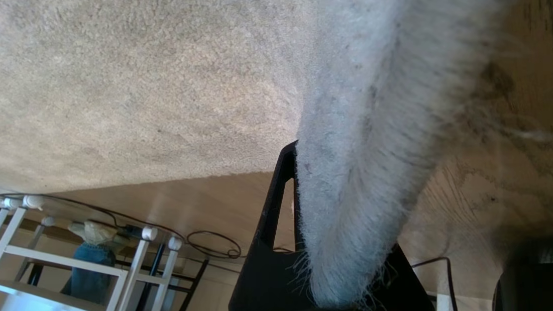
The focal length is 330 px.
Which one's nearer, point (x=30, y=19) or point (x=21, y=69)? Point (x=30, y=19).
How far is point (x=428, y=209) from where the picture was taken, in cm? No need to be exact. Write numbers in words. Thirty-nine centimetres.
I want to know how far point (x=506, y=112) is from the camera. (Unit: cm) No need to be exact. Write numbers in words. Twenty-one centimetres.
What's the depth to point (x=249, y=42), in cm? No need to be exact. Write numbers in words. Twenty centimetres.
